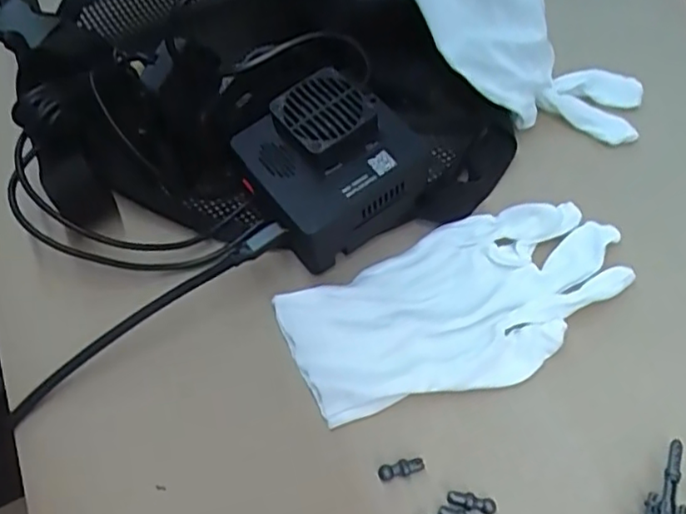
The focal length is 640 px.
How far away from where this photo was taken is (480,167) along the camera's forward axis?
0.382 meters

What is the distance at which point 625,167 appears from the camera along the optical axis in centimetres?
40.0

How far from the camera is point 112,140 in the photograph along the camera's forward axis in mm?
299

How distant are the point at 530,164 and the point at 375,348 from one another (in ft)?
0.525

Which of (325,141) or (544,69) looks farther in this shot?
(544,69)

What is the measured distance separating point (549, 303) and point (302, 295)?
0.413 feet

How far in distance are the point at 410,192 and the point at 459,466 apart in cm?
14.0

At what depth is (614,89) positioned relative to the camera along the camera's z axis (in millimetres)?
424

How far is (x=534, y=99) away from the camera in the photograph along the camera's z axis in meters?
0.401

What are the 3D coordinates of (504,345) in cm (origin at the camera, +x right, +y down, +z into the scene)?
(8.0, 4.4, 31.7)

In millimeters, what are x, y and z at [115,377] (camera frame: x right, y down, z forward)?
(-110, 58, 307)

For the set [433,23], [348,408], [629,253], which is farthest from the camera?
[433,23]

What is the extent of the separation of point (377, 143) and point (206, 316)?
4.83 inches

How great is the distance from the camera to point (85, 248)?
0.313m

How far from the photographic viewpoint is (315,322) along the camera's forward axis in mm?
313

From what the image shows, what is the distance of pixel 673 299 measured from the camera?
1.133ft

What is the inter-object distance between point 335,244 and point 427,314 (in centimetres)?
5.8

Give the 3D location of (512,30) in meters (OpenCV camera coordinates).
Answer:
(0.103, -0.138, 0.394)

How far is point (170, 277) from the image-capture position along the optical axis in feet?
1.095

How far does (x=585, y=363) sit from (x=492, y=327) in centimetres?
4.8

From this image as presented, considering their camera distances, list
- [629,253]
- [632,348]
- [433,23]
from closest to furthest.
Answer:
[632,348], [629,253], [433,23]

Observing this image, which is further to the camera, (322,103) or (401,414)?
(322,103)
